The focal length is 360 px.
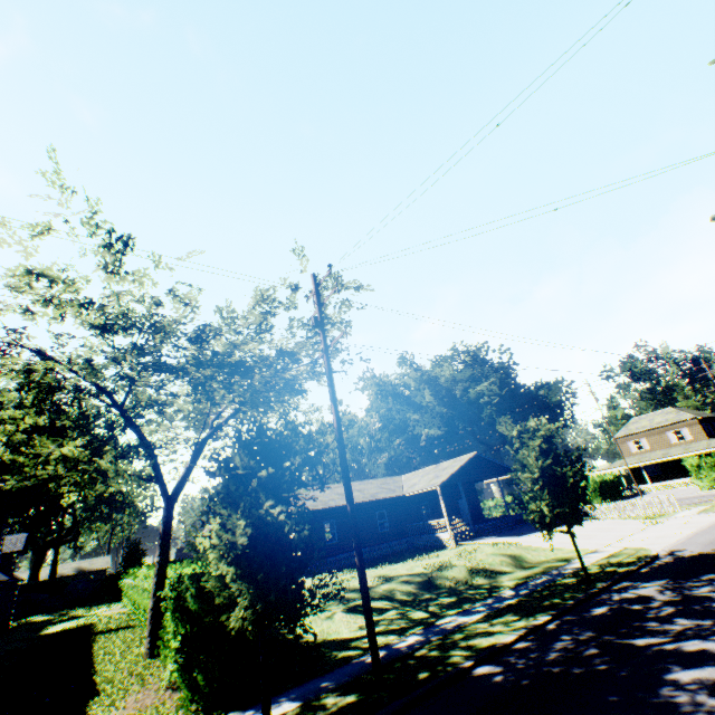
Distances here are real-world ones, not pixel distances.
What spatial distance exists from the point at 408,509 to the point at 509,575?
15459 millimetres

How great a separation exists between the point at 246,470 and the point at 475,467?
27.7 metres

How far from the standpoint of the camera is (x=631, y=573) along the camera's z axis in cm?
1368

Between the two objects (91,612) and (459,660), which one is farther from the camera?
(91,612)

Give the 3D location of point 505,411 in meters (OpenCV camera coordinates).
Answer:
(29.89, 10.94, 72.19)

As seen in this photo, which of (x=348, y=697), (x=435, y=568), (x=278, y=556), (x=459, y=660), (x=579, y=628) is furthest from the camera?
(x=435, y=568)

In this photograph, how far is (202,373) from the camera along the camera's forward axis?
477 inches

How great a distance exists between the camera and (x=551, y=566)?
1734 centimetres

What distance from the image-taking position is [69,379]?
13781mm

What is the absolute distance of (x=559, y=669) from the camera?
7.77m

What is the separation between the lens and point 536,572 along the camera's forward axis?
662 inches

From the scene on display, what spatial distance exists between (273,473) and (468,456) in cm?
2631

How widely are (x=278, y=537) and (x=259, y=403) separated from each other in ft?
33.1

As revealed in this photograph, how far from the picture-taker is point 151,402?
48.8 ft

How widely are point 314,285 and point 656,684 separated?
42.2 feet

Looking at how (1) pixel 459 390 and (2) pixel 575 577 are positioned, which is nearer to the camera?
(2) pixel 575 577

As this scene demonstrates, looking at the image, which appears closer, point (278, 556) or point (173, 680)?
point (278, 556)

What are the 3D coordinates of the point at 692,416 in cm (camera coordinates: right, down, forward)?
(4428, 776, 4731)

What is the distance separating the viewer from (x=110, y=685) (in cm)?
1103

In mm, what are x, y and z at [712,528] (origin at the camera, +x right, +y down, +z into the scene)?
(18309, 8852, 18453)

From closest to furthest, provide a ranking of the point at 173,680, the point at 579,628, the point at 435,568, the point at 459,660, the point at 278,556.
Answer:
the point at 278,556, the point at 459,660, the point at 579,628, the point at 173,680, the point at 435,568

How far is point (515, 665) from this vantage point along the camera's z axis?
8.37 meters

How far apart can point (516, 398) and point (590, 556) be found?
64743mm
